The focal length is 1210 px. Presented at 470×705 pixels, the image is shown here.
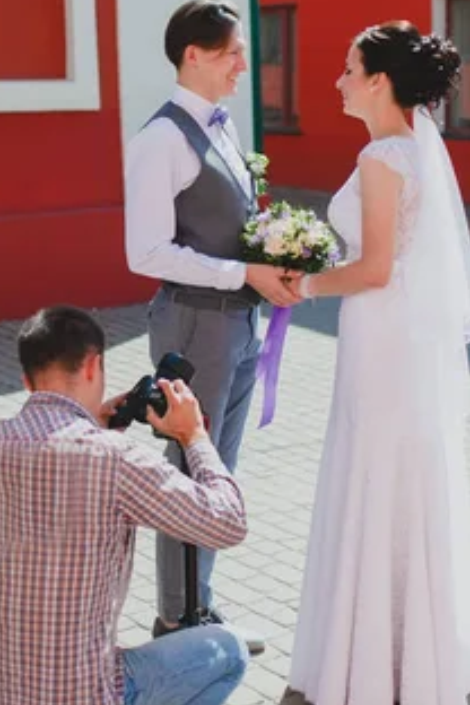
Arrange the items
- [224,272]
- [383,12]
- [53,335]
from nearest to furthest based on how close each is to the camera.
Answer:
[53,335]
[224,272]
[383,12]

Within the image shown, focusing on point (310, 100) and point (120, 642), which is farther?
point (310, 100)

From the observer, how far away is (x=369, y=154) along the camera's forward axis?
3576mm

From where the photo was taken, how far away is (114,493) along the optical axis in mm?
2898

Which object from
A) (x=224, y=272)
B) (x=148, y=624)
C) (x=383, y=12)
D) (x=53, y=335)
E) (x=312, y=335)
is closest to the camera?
(x=53, y=335)

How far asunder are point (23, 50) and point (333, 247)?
20.1 feet

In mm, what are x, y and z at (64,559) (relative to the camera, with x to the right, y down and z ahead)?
(-404, 486, 2915)

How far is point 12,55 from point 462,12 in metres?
8.52

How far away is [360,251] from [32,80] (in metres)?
6.22

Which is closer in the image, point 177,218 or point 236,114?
point 177,218

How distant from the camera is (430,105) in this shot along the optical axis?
3.70 meters

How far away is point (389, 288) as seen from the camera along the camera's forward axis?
147 inches

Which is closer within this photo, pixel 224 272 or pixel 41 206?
pixel 224 272

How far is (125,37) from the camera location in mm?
9716

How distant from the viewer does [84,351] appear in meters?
2.96

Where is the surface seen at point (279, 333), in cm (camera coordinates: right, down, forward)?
(15, -7, 408)

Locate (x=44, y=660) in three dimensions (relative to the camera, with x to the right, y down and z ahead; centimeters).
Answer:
(-46, 74, 298)

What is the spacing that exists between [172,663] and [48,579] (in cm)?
50

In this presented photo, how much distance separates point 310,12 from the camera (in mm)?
17621

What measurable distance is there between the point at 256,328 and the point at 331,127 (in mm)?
13796

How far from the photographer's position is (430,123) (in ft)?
12.2

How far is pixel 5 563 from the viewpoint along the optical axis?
2.94 m

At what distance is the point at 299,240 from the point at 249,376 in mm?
579
